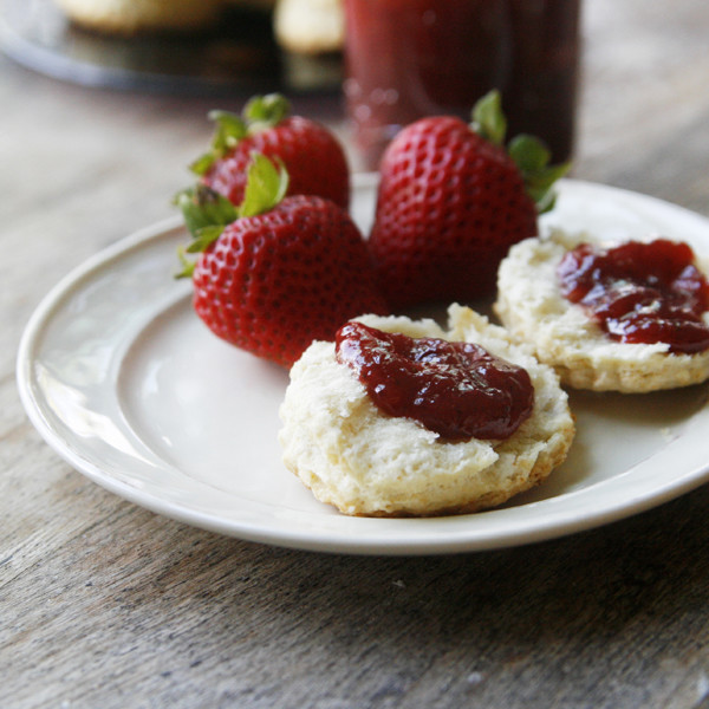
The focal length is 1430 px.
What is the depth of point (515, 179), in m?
0.349
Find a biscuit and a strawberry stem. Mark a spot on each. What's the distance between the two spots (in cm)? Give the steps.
Biscuit: pixel (409, 449), depth ~ 27.7 cm
Strawberry stem: pixel (520, 151), depth ~ 35.9 cm
Gap in the image plane ~ 7.6 cm
Depth gap = 35.9 - 27.7 = 8.2 cm
Total distance = sqrt(gap in the image plane**2 + depth gap**2) = sqrt(7.6**2 + 8.2**2) = 11.2 cm
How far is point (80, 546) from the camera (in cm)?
29.8
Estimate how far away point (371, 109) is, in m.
0.449
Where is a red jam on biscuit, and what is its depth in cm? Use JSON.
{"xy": [437, 383], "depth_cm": 28.6}
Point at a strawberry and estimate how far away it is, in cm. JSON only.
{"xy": [456, 205], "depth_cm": 34.5}
